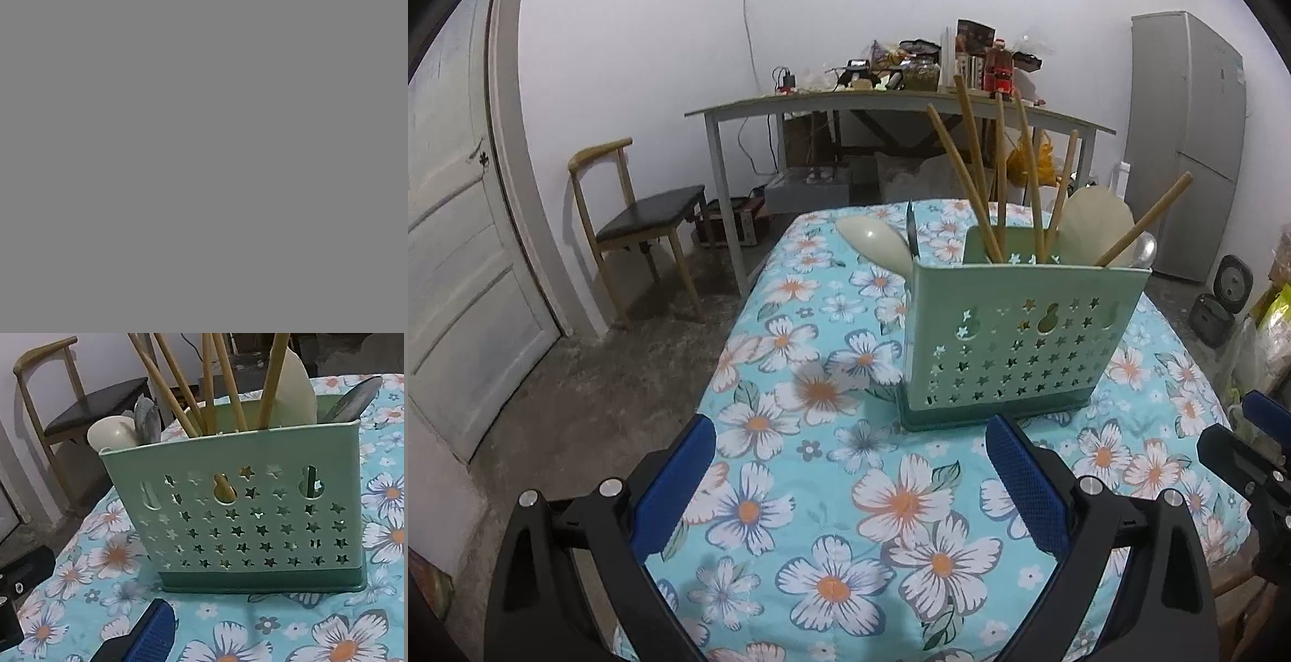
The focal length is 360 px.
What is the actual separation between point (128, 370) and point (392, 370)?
4.261ft

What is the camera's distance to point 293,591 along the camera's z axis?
0.28 metres

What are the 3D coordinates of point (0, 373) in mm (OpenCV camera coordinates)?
(-850, -485, 1229)

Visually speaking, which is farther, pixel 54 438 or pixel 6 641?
pixel 54 438

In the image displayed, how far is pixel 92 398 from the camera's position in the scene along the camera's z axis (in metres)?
1.44

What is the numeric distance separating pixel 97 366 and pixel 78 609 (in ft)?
5.06

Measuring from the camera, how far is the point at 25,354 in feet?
4.19

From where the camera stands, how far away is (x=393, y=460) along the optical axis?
0.37 meters

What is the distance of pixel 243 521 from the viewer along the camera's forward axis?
10.02 inches

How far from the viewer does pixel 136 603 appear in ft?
1.05

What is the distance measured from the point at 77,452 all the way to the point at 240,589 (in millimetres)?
1485

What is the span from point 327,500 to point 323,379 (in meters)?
0.43

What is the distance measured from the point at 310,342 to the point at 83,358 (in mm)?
1132

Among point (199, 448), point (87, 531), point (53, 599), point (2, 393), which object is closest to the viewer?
point (199, 448)

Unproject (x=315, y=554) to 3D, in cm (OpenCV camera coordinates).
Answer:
(8.4, 4.3, 25.4)

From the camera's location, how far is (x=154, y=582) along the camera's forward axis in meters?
0.34

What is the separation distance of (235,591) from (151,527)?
0.09 meters

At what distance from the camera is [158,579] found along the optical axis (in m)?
0.34

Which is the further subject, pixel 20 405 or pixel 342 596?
pixel 20 405

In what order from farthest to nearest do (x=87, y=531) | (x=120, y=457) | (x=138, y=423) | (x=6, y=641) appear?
1. (x=87, y=531)
2. (x=138, y=423)
3. (x=120, y=457)
4. (x=6, y=641)

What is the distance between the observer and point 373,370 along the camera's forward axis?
3.955 ft

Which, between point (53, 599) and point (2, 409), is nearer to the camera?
point (53, 599)

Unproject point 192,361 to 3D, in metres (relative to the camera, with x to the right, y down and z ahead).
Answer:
(-0.097, -0.860, 2.173)
